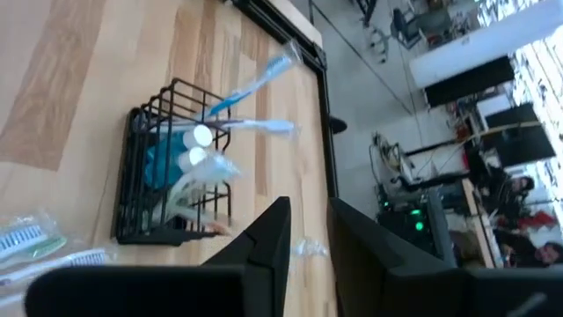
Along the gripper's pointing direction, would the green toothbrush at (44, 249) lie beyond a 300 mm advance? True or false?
False
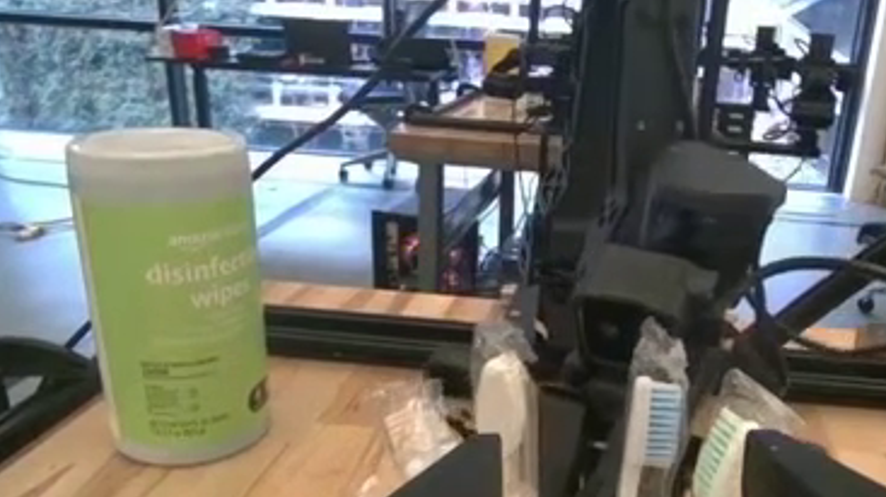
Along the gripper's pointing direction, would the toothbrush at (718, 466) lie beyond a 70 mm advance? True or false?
True
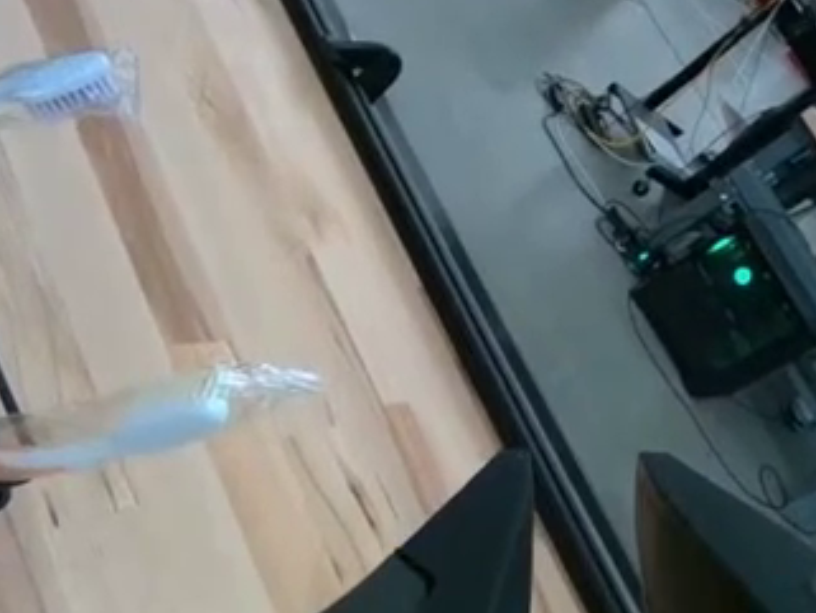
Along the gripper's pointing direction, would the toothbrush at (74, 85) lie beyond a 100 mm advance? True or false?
True
